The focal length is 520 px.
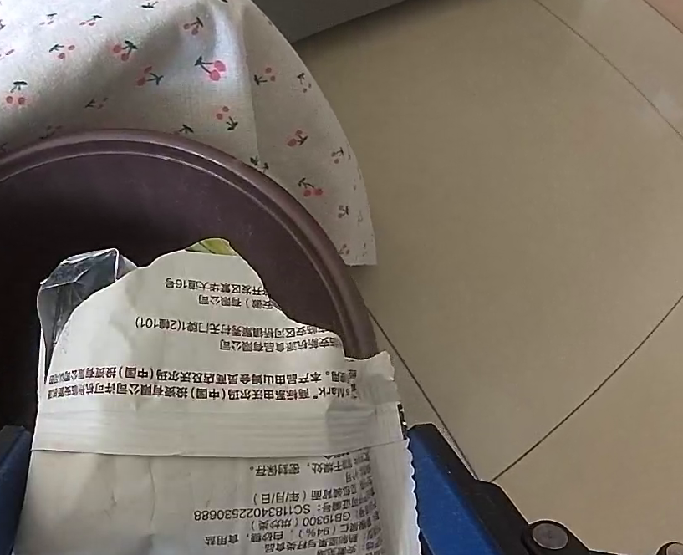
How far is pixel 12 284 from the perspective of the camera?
0.845 ft

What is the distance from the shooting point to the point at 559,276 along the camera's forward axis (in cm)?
53.6

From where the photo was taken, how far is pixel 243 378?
0.104 meters

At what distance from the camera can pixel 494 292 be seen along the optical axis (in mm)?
520

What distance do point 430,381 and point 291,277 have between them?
0.953 ft

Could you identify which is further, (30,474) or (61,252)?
(61,252)

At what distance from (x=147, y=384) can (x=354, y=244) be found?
34.4 cm

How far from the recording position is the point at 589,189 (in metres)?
0.589

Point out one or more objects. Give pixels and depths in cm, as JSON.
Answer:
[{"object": "torn wrapper", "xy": [216, 450], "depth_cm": 9.5}]

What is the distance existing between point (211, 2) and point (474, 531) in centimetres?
26.2

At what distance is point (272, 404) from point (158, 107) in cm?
21.5

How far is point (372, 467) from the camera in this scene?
0.370 ft

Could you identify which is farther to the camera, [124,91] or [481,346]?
[481,346]

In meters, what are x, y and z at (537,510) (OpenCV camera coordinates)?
(0.201, 0.216, 0.437)

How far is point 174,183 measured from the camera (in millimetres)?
235

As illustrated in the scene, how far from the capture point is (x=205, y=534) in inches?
3.54

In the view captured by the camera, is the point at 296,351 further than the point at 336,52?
No

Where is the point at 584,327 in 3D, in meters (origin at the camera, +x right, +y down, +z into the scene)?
(0.268, 0.050, 0.515)
